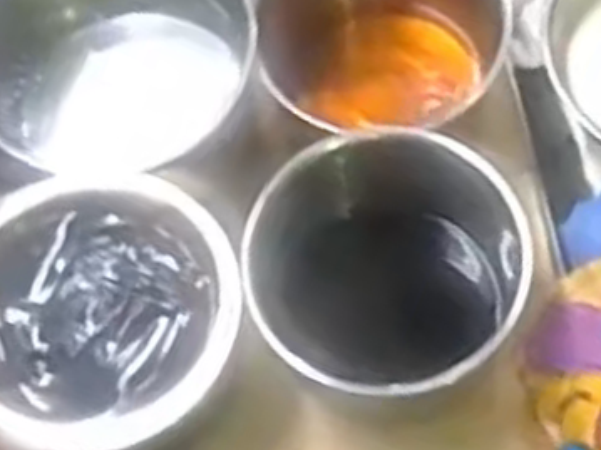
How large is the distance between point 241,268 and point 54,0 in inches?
10.02

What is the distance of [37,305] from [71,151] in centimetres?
16.7

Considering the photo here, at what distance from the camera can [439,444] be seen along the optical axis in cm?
73.3

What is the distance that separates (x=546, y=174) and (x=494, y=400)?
0.16 metres

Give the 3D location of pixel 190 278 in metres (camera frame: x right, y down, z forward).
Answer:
(-0.062, 0.030, 0.689)

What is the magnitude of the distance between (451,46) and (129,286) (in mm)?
274

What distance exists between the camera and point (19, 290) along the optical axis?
0.70 meters

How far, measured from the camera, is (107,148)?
844 mm

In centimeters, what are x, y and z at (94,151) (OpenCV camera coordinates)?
(-14.2, -5.1, 84.1)

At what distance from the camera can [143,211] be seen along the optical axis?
0.70 metres

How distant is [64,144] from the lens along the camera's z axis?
2.723 ft

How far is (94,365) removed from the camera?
68.3 cm

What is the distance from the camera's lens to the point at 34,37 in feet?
2.64

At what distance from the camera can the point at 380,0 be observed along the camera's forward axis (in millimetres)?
808

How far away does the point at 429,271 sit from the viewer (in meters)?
0.81

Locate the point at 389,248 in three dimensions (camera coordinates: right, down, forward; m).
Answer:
(0.060, 0.016, 0.811)
